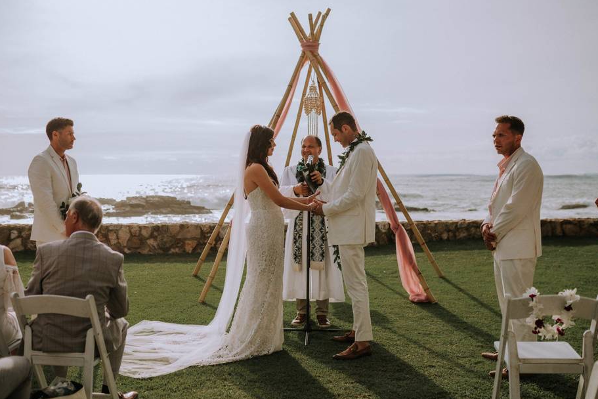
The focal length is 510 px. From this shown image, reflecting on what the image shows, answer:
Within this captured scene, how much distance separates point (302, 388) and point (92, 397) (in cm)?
139

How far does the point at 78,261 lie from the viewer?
9.19ft

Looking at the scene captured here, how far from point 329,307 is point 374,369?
2.03 metres

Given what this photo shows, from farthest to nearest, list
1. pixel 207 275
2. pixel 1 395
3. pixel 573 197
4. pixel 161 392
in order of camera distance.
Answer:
pixel 573 197 > pixel 207 275 > pixel 161 392 > pixel 1 395

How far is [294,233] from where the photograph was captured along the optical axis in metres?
5.44

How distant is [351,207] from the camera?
425 cm

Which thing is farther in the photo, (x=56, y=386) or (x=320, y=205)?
(x=320, y=205)

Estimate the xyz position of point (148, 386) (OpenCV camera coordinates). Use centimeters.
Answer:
(-109, 135, 366)

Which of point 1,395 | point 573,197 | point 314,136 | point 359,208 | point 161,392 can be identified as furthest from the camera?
point 573,197

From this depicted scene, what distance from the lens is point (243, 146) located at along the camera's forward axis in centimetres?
447

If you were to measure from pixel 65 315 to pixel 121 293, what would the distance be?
1.02 ft

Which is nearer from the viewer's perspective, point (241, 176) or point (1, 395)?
point (1, 395)

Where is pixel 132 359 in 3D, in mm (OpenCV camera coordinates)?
(-1362, 1316, 4158)

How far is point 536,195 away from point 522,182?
16cm

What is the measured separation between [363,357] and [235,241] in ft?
5.11

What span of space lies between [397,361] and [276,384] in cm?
107

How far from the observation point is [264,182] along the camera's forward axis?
4.32 metres

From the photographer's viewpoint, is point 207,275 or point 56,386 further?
point 207,275

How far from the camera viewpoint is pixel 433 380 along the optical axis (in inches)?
146

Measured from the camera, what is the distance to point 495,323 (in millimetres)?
5095

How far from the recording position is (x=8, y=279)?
3.09 metres

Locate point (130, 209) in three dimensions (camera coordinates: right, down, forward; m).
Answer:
(-6.62, 0.37, 19.95)

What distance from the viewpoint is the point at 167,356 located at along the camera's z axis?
4.21m
